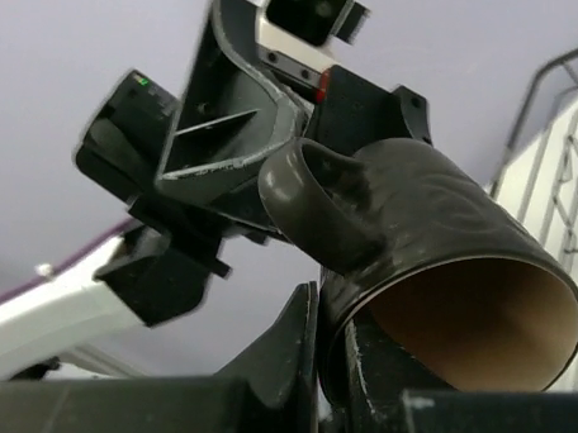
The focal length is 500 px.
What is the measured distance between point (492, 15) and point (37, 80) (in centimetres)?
55.5

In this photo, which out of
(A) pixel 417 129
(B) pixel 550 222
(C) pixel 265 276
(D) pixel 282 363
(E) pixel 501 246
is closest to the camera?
(D) pixel 282 363

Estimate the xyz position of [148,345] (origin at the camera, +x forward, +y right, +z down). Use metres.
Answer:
(0.800, -0.219, 0.202)

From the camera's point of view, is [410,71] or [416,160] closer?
[416,160]

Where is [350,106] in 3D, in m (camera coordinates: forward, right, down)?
(0.253, 0.031, -0.056)

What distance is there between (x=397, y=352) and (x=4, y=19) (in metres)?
0.644

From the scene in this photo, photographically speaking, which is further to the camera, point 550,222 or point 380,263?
point 550,222

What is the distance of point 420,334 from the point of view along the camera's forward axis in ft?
0.487

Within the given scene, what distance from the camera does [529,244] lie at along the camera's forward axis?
0.374 ft

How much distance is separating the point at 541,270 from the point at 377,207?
0.047 metres

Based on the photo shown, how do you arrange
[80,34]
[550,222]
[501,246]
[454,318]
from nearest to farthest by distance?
[501,246]
[454,318]
[550,222]
[80,34]

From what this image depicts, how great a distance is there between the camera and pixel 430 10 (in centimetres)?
60.2

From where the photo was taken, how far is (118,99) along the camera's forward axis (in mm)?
291

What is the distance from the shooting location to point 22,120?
62.7 cm

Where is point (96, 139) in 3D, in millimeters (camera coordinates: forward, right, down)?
(297, -110, -44)

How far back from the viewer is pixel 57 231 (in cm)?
69.1

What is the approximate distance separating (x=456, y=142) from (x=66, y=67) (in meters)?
0.499

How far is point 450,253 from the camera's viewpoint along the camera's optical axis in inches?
4.14

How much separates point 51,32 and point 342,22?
44.1 centimetres

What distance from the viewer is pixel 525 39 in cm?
62.1

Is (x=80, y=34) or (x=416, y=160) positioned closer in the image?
(x=416, y=160)

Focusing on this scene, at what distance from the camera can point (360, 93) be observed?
0.261 meters

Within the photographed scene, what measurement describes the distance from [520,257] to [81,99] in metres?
0.611
